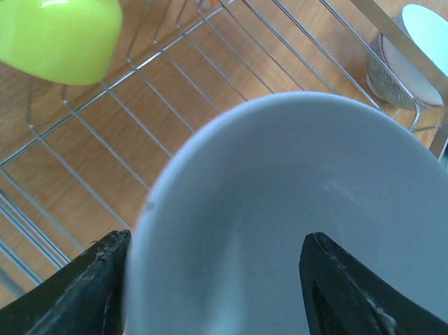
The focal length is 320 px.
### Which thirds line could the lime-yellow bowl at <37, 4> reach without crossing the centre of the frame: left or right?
Left

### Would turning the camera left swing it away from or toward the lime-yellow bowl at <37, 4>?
Toward

